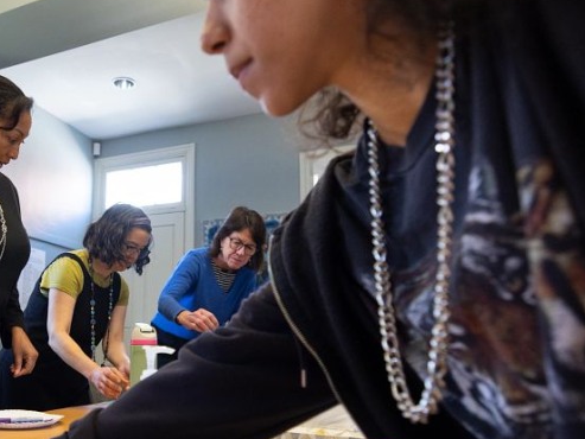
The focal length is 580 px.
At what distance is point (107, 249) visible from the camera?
2.15m

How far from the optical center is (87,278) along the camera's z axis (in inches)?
82.8

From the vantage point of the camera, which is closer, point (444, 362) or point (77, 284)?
point (444, 362)

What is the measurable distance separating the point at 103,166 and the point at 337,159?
16.6 ft

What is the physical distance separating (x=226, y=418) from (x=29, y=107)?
134 centimetres

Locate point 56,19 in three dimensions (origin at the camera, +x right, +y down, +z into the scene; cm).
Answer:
(-117, -99, 276)

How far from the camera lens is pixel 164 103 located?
4.72m

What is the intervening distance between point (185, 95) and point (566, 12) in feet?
14.6

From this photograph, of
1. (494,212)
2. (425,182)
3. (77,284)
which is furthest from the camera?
(77,284)

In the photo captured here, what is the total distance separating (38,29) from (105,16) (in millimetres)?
386

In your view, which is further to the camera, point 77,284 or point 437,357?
point 77,284

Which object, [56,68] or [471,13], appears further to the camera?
[56,68]

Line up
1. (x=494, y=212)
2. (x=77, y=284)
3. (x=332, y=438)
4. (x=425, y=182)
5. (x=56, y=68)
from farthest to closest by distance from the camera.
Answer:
(x=56, y=68), (x=77, y=284), (x=332, y=438), (x=425, y=182), (x=494, y=212)

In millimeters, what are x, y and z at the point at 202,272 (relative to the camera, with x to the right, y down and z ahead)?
(-429, 247, 2705)

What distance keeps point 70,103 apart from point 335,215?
4.51 meters

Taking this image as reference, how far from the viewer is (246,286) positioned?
280cm

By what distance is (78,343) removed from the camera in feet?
6.82

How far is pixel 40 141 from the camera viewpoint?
4.51m

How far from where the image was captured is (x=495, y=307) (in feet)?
1.38

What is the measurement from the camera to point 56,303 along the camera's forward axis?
1981 mm

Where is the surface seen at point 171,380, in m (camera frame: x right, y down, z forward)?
(-0.15, 0.19, 0.69)

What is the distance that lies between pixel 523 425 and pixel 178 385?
39 centimetres

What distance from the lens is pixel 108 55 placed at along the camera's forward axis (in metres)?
3.94
